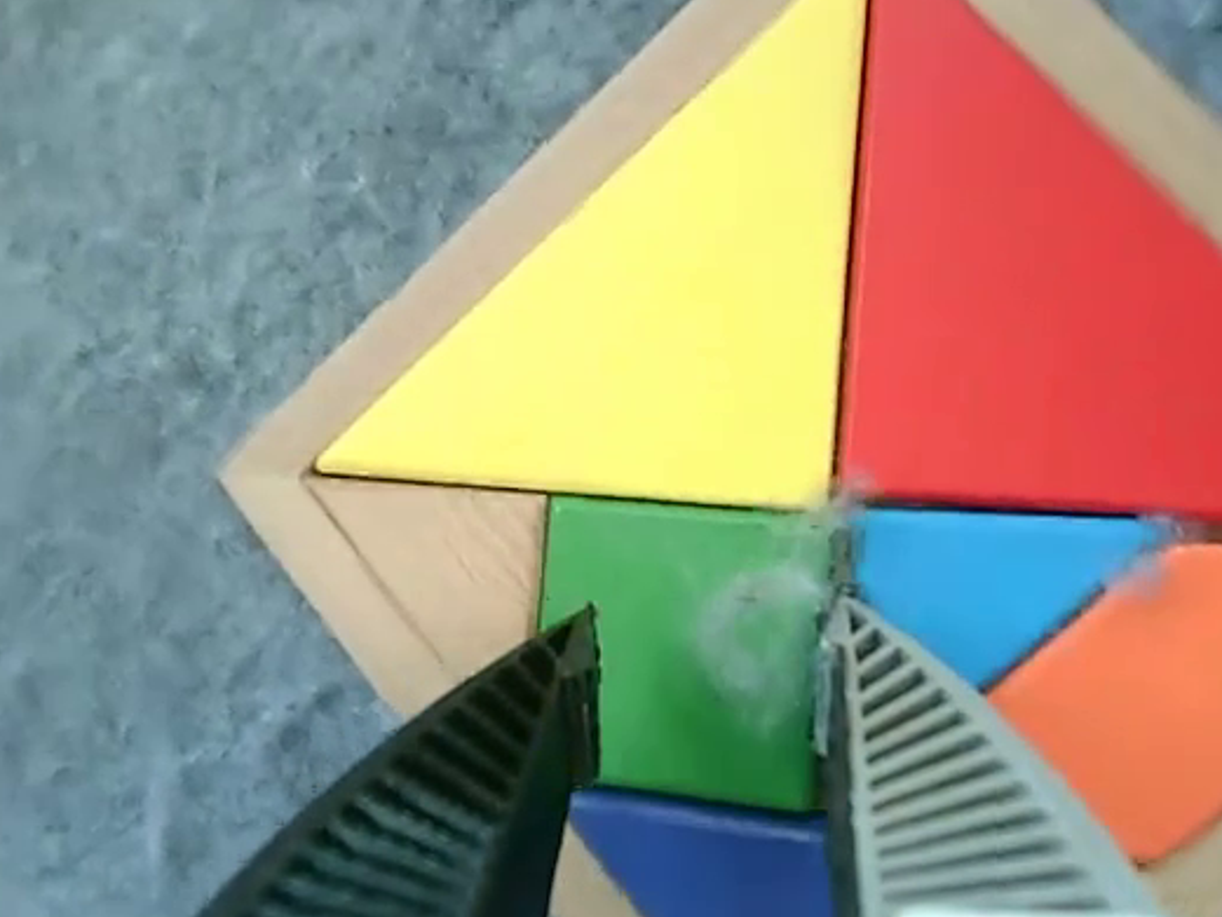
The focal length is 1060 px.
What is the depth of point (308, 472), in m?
0.142
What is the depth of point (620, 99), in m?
0.132
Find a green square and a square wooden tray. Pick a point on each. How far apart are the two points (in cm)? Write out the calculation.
Green square: pixel (674, 606), depth ≈ 13.0 cm
Square wooden tray: pixel (282, 481), depth ≈ 14.2 cm
Gap across the image ≈ 5.5 cm
Depth gap = 14.2 - 13.0 = 1.2 cm
Distance = √(gap across the image² + depth gap²) = √(5.5² + 1.2²) = 5.6 cm
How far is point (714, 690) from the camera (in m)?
0.129
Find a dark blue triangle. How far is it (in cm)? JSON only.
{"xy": [707, 887], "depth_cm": 13.0}
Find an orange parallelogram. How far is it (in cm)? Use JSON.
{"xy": [1209, 690], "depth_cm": 11.3}
